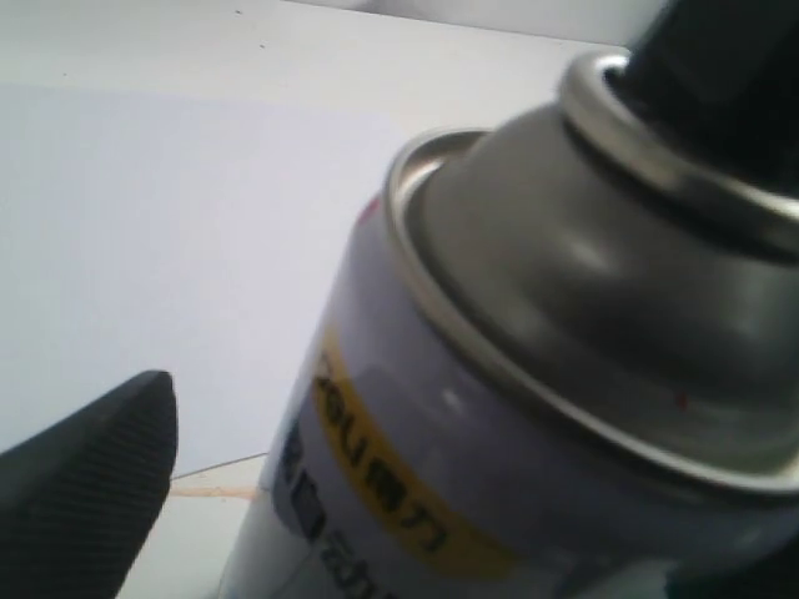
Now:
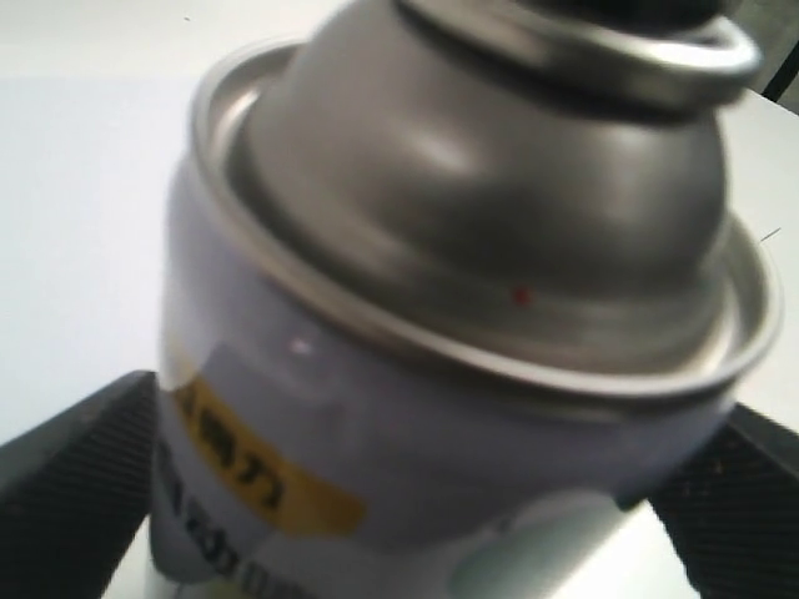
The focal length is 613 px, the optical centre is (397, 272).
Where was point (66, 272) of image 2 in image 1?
[147, 282]
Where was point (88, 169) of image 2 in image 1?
[170, 184]
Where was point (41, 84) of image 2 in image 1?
[132, 98]
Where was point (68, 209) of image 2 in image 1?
[151, 220]
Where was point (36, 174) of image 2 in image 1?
[124, 184]
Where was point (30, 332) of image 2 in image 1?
[113, 336]
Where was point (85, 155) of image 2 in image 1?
[169, 170]
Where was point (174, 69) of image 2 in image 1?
[252, 94]
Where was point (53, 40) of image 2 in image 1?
[143, 56]
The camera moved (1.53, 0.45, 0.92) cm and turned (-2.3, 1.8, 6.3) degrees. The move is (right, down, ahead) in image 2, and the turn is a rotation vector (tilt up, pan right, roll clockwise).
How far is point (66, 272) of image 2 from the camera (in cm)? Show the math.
In image 1: (147, 282)
Lens distortion: small
Corrected for the turn = (147, 282) rotated by (2.3, -1.8, -6.3) degrees = (126, 286)
Parallax in x = 126 − 66 = 60 px
Pixels from centre = 126 − 397 = -271 px
Depth = (focal length × move right − pixels from centre × move ahead) ÷ parallax = (613 × 1.53 − (-271) × 0.92) ÷ 60 = (937.89 − (-249.32)) ÷ 60 = 1187.21 ÷ 60 = 19.8 cm
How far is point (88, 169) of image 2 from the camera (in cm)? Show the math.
In image 1: (170, 184)
Lens distortion: small
Corrected for the turn = (170, 184) rotated by (2.3, -1.8, -6.3) degrees = (137, 185)
Parallax in x = 137 − 88 = 49 px
Pixels from centre = 137 − 397 = -260 px
Depth = (focal length × move right − pixels from centre × move ahead) ÷ parallax = (613 × 1.53 − (-260) × 0.92) ÷ 49 = (937.89 − (-239.2)) ÷ 49 = 1177.09 ÷ 49 = 24.0 cm
